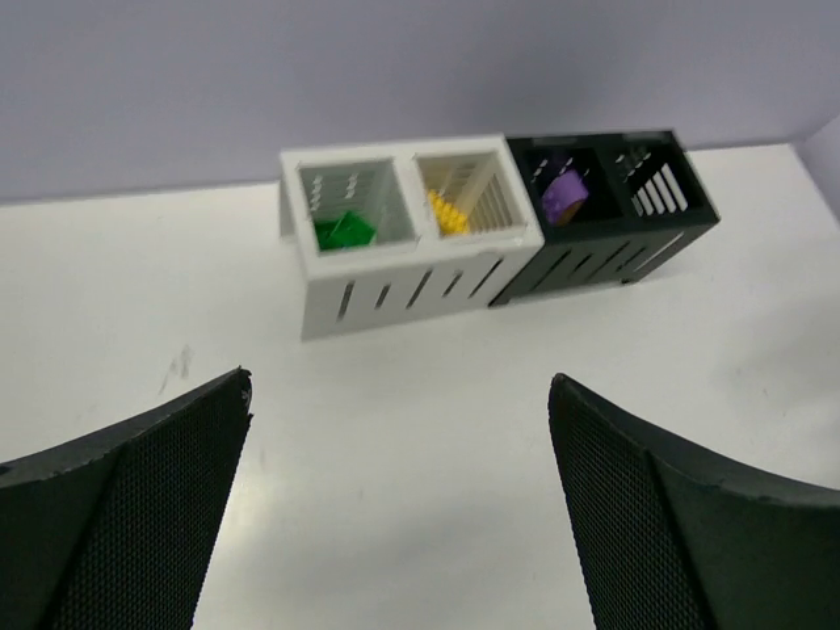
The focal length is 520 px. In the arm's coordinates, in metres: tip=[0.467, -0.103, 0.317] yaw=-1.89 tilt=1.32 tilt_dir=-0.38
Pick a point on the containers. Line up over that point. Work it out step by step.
Containers: pixel (394, 282)
Going straight down, the gripper lands at: (323, 490)
Gap right in the picture ≈ 0.035 m
Gap up in the picture ≈ 0.144 m
Picture right, in the arm's axes = (cos(yaw), sin(yaw)) = (cos(-1.89), sin(-1.89)) = (-0.314, -0.949)
Picture up, in the arm's axes = (-sin(yaw), cos(yaw)) = (0.949, -0.314)
Move = gap right × picture right + gap up × picture up = 0.035 × (-0.314, -0.949) + 0.144 × (0.949, -0.314) = (0.126, -0.078) m
Target = tip + move = (0.467, -0.103) + (0.126, -0.078) = (0.593, -0.181) m
Length of the move = √(0.126² + (-0.078)²) = 0.148 m
Lined up already (within 0.02 m)? 0.148 ≥ 0.02, so no
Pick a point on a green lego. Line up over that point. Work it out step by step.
Green lego: pixel (344, 231)
Going straight down, the gripper lands at: (323, 490)
Gap right in the picture ≈ -0.005 m (measured parallel to the ground, though from here the point appears right of the landing spot)
Gap up in the picture ≈ 0.209 m
Picture right, in the arm's axes = (cos(yaw), sin(yaw)) = (cos(-1.89), sin(-1.89)) = (-0.314, -0.949)
Picture up, in the arm's axes = (-sin(yaw), cos(yaw)) = (0.949, -0.314)
Move = gap right × picture right + gap up × picture up = -0.005 × (-0.314, -0.949) + 0.209 × (0.949, -0.314) = (0.200, -0.061) m
Target = tip + move = (0.467, -0.103) + (0.200, -0.061) = (0.667, -0.164) m
Length of the move = √(0.200² + (-0.061)²) = 0.209 m
Lined up already (within 0.02 m)? 0.209 ≥ 0.02, so no
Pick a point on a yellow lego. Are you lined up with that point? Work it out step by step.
Yellow lego: pixel (449, 213)
Going straight down, the gripper lands at: (323, 490)
Gap right in the picture ≈ 0.090 m
Gap up in the picture ≈ 0.243 m
Picture right, in the arm's axes = (cos(yaw), sin(yaw)) = (cos(-1.89), sin(-1.89)) = (-0.314, -0.949)
Picture up, in the arm's axes = (-sin(yaw), cos(yaw)) = (0.949, -0.314)
Move = gap right × picture right + gap up × picture up = 0.090 × (-0.314, -0.949) + 0.243 × (0.949, -0.314) = (0.202, -0.162) m
Target = tip + move = (0.467, -0.103) + (0.202, -0.162) = (0.669, -0.265) m
Length of the move = √(0.202² + (-0.162)²) = 0.259 m
Lined up (within 0.02 m)? 0.259 ≥ 0.02, so no
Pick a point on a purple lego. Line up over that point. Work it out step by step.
Purple lego: pixel (565, 194)
Going straight down, the gripper lands at: (323, 490)
Gap right in the picture ≈ 0.196 m
Gap up in the picture ≈ 0.265 m
Picture right, in the arm's axes = (cos(yaw), sin(yaw)) = (cos(-1.89), sin(-1.89)) = (-0.314, -0.949)
Picture up, in the arm's axes = (-sin(yaw), cos(yaw)) = (0.949, -0.314)
Move = gap right × picture right + gap up × picture up = 0.196 × (-0.314, -0.949) + 0.265 × (0.949, -0.314) = (0.190, -0.269) m
Target = tip + move = (0.467, -0.103) + (0.190, -0.269) = (0.657, -0.372) m
Length of the move = √(0.190² + (-0.269)²) = 0.329 m
Lined up already (within 0.02 m)? 0.329 ≥ 0.02, so no
